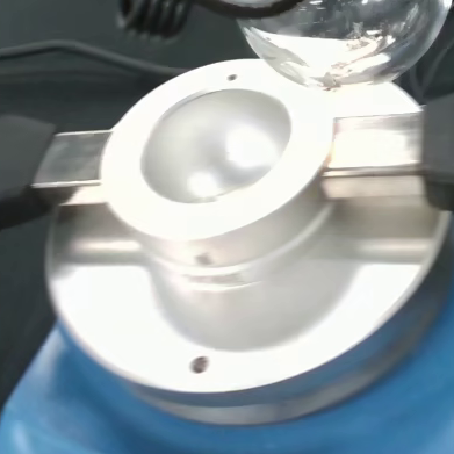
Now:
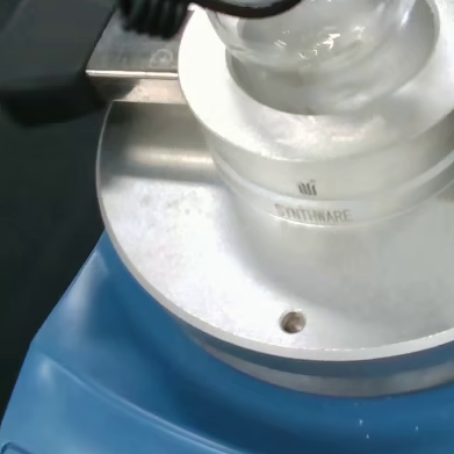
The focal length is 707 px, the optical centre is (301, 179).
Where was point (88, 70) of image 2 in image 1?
[33, 183]
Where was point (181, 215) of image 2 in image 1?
[114, 291]
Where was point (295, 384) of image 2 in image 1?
[212, 418]
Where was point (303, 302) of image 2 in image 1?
[209, 349]
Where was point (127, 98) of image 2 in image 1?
[68, 202]
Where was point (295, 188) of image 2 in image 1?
[194, 260]
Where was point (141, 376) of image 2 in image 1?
[93, 427]
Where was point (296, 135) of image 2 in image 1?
[190, 219]
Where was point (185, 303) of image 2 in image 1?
[117, 360]
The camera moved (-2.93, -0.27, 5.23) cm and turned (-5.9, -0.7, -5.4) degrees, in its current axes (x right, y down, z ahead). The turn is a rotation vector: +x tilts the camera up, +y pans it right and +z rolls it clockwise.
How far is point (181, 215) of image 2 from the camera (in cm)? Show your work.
Match in image 1: (114, 291)
Lens distortion: small
With the camera's turn undone = (114, 291) rotated by (5.9, 0.7, 5.4) degrees = (119, 200)
Parallax in x = 119 - 181 = -62 px
Pixels from centre = 119 - 301 = -182 px
Depth = (focal length * move right - pixels from centre * move ahead) / parallax = (707 * (-2.93) - (-182) * 5.23) / (-62) = (-2071.51 - (-951.86)) / (-62) = -1119.65 / (-62) = 18.1 cm
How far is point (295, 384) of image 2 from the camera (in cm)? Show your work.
Match in image 1: (212, 418)
Lens distortion: small
With the camera's turn undone = (212, 418) rotated by (5.9, 0.7, 5.4) degrees = (205, 330)
Parallax in x = 205 - 295 = -90 px
Pixels from centre = 205 - 301 = -96 px
Depth = (focal length * move right - pixels from centre * move ahead) / parallax = (707 * (-2.93) - (-96) * 5.23) / (-90) = (-2071.51 - (-502.08)) / (-90) = -1569.43 / (-90) = 17.4 cm
